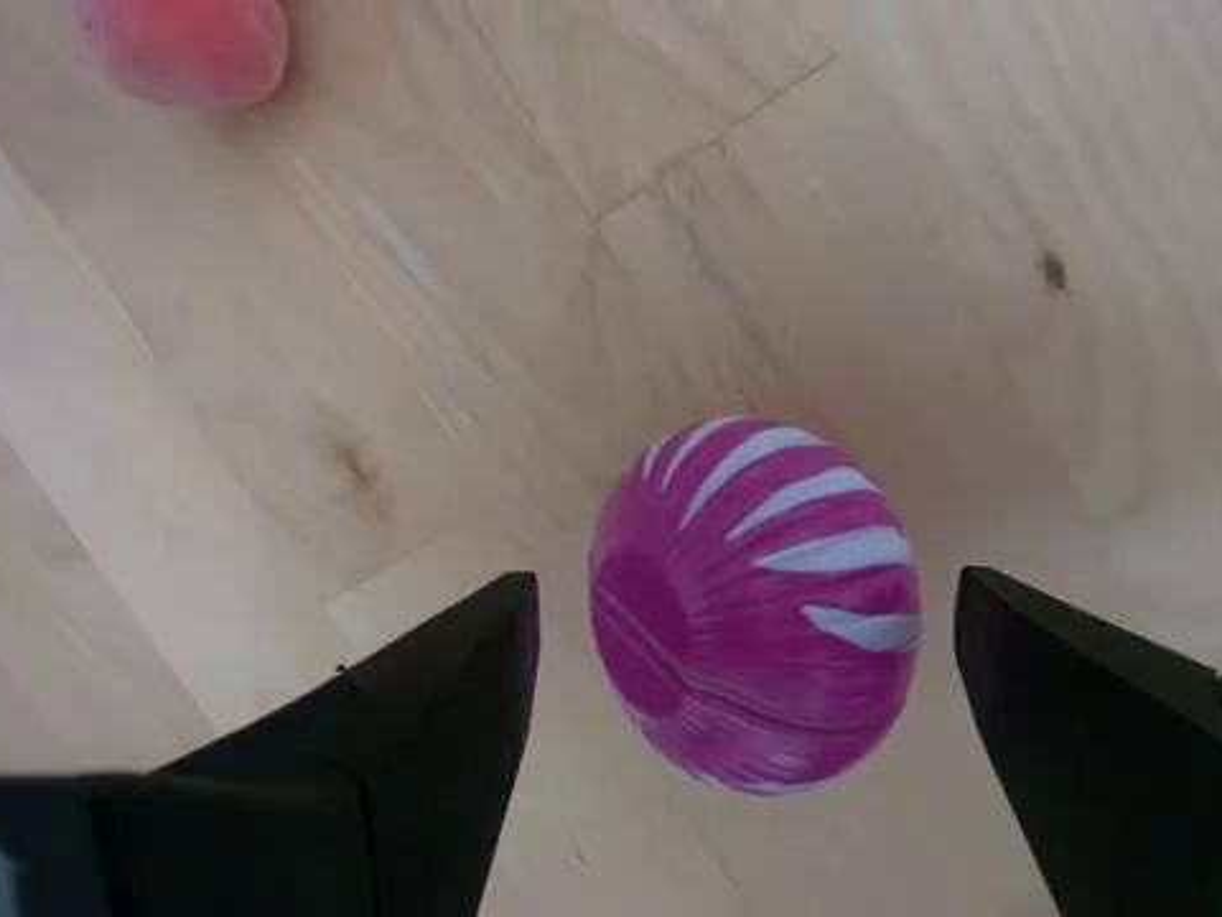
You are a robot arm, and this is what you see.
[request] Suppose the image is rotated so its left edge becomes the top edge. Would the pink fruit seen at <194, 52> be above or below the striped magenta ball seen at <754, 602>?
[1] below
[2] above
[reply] 2
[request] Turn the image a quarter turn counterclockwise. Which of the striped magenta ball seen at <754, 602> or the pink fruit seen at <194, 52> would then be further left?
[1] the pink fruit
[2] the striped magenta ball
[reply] 1
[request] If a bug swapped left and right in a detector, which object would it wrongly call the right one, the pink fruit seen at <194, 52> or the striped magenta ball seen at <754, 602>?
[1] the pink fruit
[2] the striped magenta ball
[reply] 1
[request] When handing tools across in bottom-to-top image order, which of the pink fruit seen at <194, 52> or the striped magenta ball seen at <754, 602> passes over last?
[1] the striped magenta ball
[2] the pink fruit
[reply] 2
